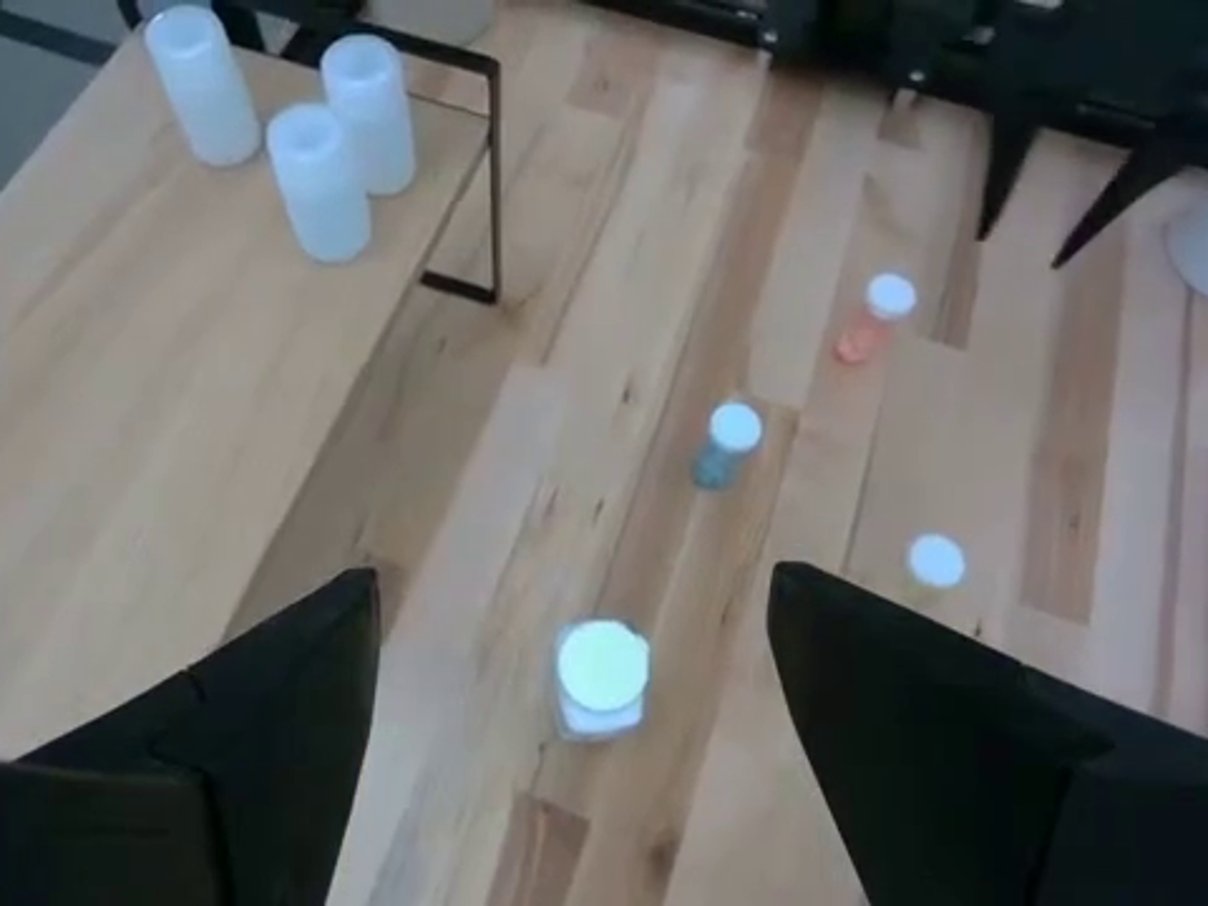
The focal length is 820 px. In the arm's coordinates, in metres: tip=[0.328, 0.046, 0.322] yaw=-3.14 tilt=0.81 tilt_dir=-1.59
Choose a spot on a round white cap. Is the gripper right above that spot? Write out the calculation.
Round white cap: at (605, 650)
Where the gripper would land: (505, 798)
Gap right in the image ≈ 0.041 m
Gap up in the image ≈ 0.053 m
Image right, in the arm's axes = (cos(yaw), sin(yaw)) = (cos(-3.14), sin(-3.14)) = (-1.000, -0.002)
Image up, in the arm's axes = (-sin(yaw), cos(yaw)) = (0.002, -1.000)
Move = gap right × image right + gap up × image up = 0.041 × (-1.000, -0.002) + 0.053 × (0.002, -1.000) = (-0.041, -0.053) m
New position = tip + move = (0.328, 0.046) + (-0.041, -0.053) = (0.287, -0.007) m
Distance to move = √((-0.041)² + (-0.053)²) = 0.067 m
Lined up (within 0.02 m)? 0.067 ≥ 0.02, so no
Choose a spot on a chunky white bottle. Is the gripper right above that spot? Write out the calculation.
Chunky white bottle: at (366, 79)
Where the gripper would land: (505, 798)
Gap right in the image ≈ -0.063 m
Gap up in the image ≈ 0.256 m
Image right, in the arm's axes = (cos(yaw), sin(yaw)) = (cos(-3.14), sin(-3.14)) = (-1.000, -0.002)
Image up, in the arm's axes = (-sin(yaw), cos(yaw)) = (0.002, -1.000)
Move = gap right × image right + gap up × image up = -0.063 × (-1.000, -0.002) + 0.256 × (0.002, -1.000) = (0.064, -0.256) m
New position = tip + move = (0.328, 0.046) + (0.064, -0.256) = (0.392, -0.210) m
Distance to move = √(0.064² + (-0.256)²) = 0.264 m
Lined up (within 0.02 m)? 0.264 ≥ 0.02, so no
